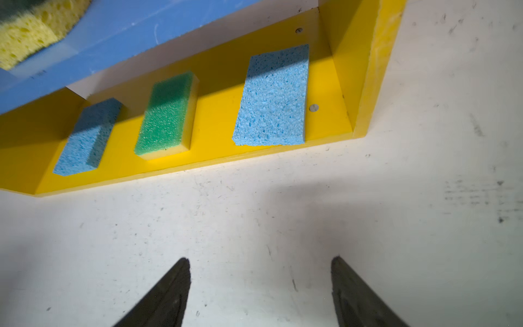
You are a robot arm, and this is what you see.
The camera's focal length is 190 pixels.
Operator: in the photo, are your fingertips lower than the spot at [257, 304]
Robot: No
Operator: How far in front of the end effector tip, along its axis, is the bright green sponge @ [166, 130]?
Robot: 15.8 cm
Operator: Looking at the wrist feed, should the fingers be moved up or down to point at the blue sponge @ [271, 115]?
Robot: Up
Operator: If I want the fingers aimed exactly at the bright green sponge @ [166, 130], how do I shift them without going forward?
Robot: Left by 11.4 cm, then up by 1.5 cm
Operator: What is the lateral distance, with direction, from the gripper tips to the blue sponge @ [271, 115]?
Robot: Right by 1.4 cm
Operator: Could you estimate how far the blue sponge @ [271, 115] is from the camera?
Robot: 19.4 cm
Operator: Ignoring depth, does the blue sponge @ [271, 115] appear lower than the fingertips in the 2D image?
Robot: No
